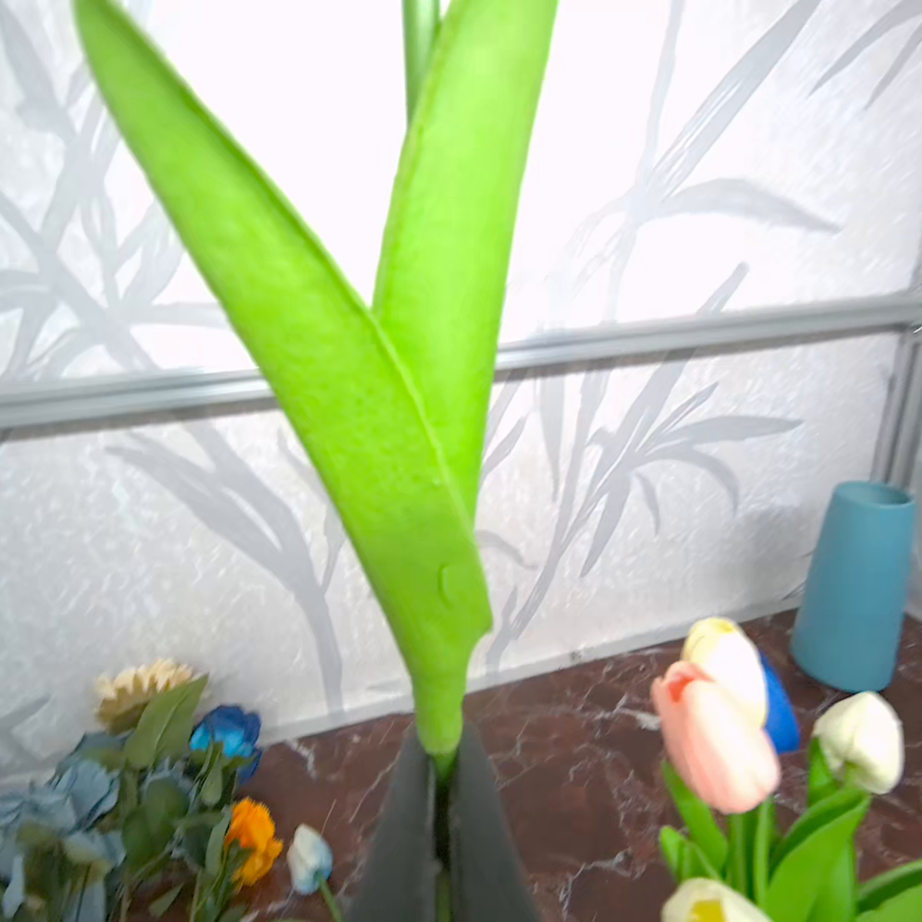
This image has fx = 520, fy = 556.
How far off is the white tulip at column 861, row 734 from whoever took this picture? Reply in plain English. 10.0in.
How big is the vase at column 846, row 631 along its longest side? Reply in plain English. Around 8.8in long.
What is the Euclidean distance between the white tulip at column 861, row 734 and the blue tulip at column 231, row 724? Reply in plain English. Estimated: 19.8in.
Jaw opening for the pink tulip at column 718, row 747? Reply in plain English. Close to 1.3in.
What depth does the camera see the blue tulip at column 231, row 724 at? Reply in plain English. 20.0in.
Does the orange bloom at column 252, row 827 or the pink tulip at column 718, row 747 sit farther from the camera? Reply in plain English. That's the orange bloom.
